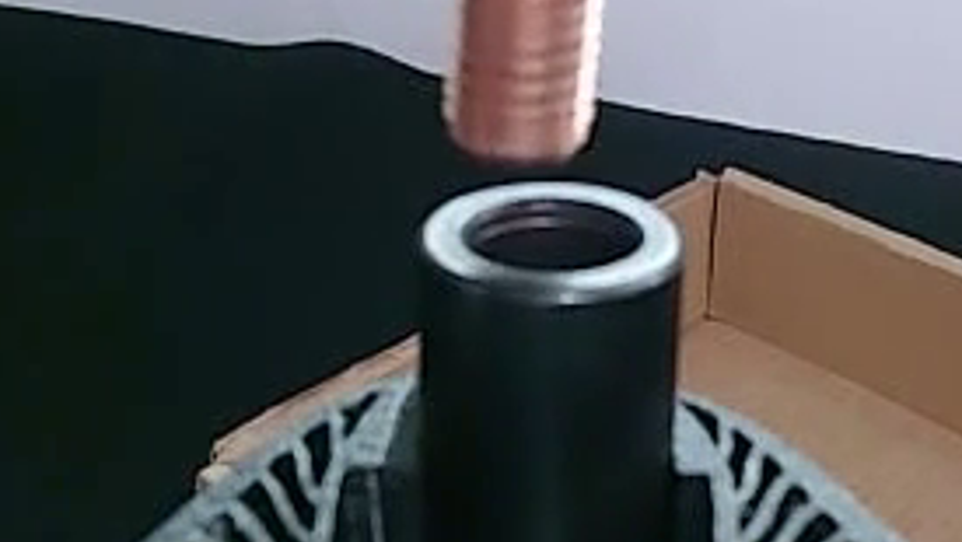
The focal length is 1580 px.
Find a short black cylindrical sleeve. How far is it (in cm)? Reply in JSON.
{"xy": [547, 358], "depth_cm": 11.3}
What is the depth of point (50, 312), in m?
0.457
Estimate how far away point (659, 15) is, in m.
0.515
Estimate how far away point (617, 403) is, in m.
0.116
